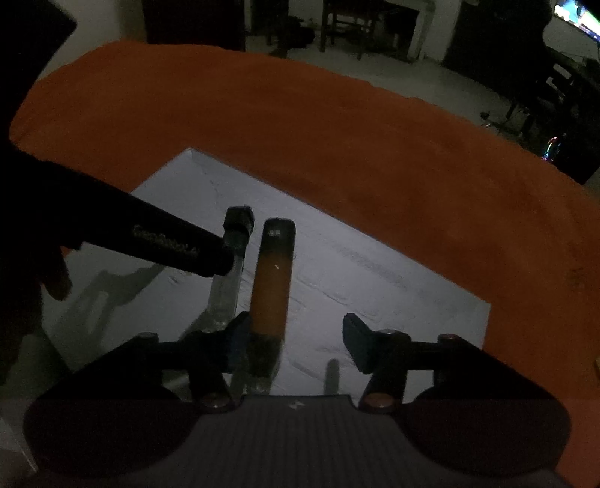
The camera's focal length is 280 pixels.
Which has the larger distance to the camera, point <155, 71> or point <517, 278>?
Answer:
Point <155, 71>
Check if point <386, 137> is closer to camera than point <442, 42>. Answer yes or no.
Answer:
Yes
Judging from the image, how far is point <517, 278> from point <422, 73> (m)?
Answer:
2.312 m
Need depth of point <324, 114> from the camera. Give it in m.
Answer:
0.411 m
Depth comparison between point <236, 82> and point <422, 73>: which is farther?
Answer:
Point <422, 73>
